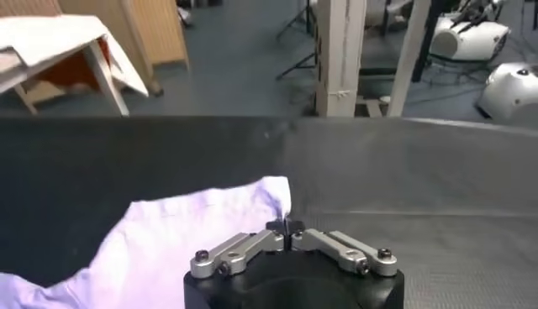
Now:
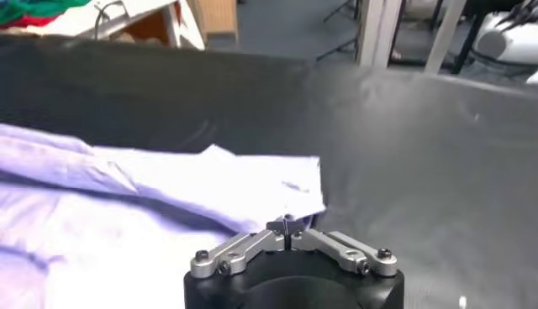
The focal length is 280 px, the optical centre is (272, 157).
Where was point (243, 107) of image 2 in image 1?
out of view
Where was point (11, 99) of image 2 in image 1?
out of view
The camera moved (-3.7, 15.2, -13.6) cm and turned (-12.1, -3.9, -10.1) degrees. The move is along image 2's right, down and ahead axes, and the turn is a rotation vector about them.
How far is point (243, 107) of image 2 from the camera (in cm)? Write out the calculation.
Same point in image 1: out of view, so can't triangulate
Depth ≈ 37.9 cm
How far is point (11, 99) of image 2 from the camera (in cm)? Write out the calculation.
Same point in image 1: out of view, so can't triangulate
Depth ≈ 43.3 cm
